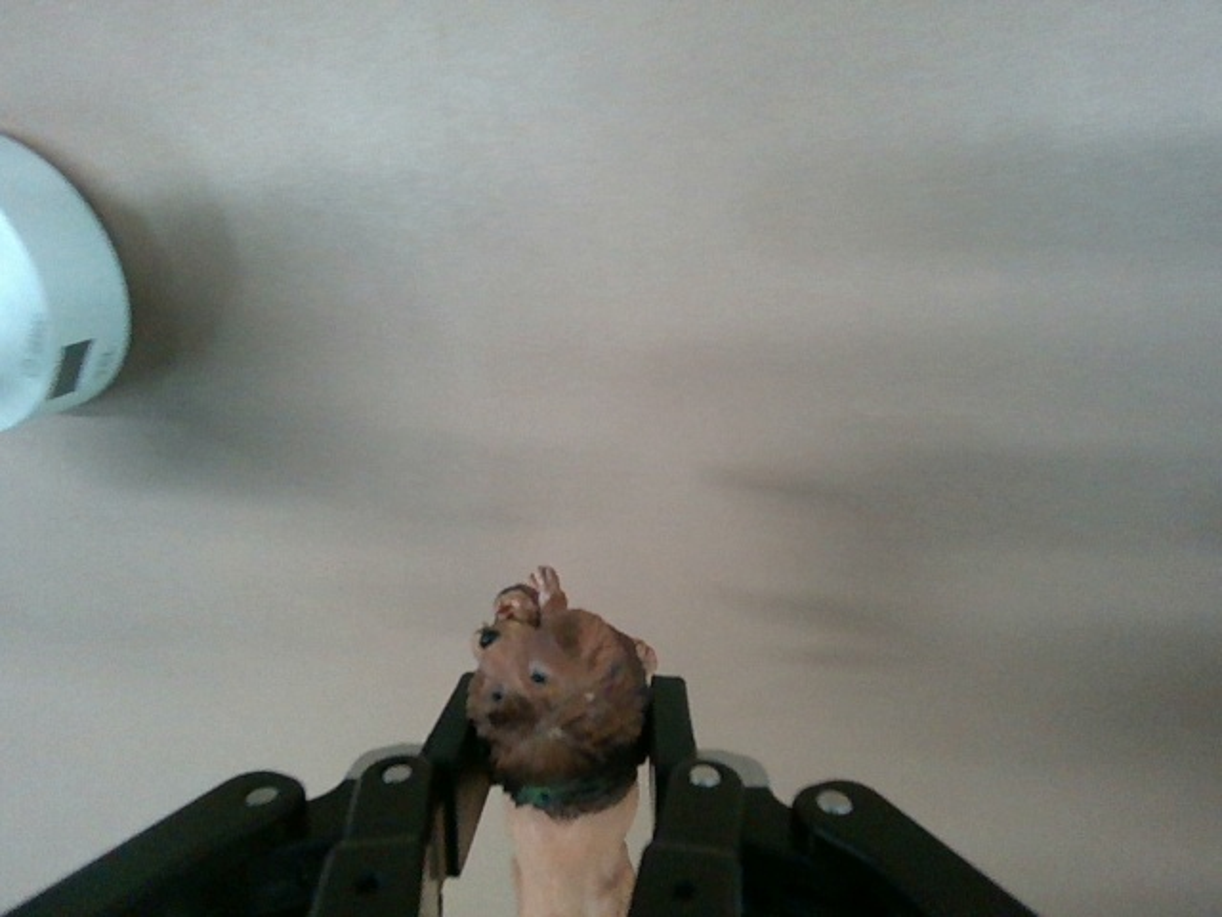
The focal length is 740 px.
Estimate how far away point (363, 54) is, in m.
0.251
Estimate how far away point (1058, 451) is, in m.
0.259
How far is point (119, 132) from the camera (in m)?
0.278
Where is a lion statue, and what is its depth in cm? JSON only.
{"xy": [560, 690], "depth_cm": 12.5}
